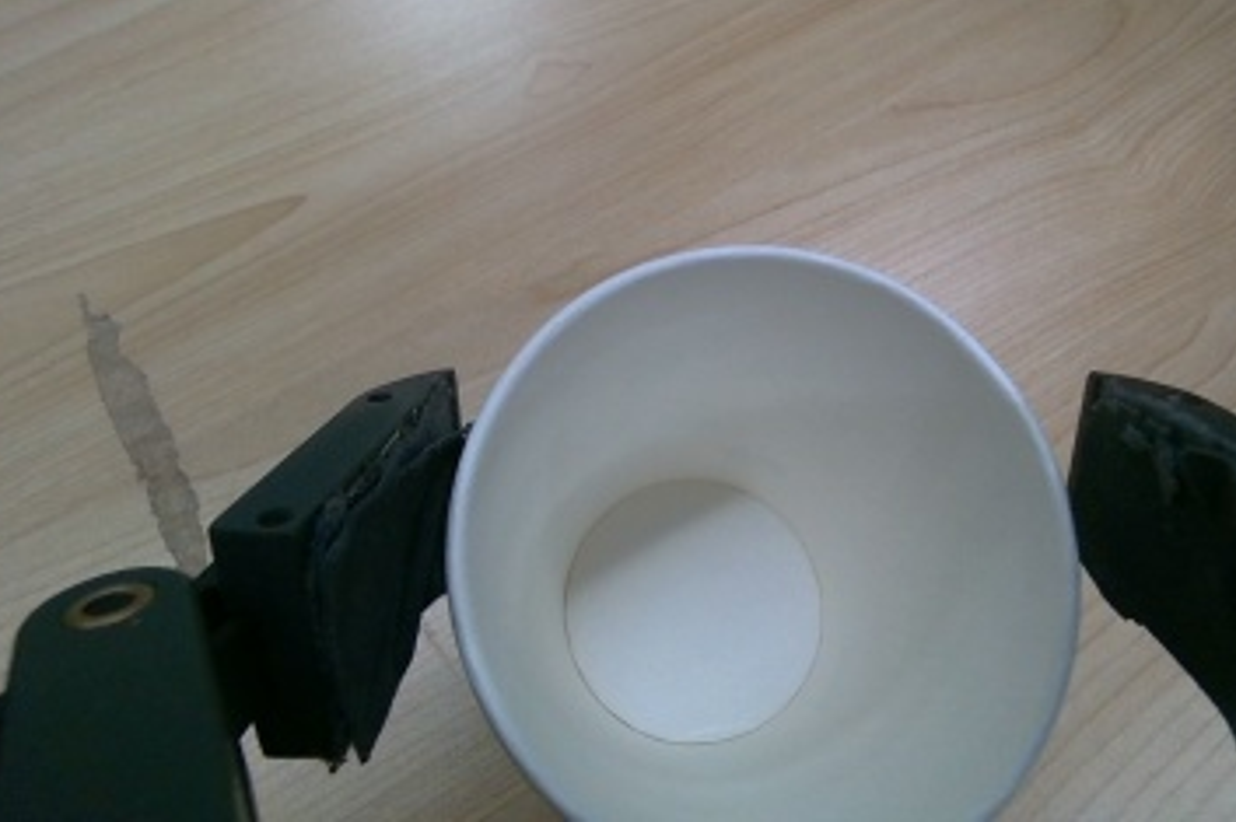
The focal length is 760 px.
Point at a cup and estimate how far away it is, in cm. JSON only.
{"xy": [765, 547], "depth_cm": 14.3}
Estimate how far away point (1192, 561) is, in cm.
7.7
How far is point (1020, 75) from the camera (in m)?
0.226
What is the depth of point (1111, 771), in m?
0.155
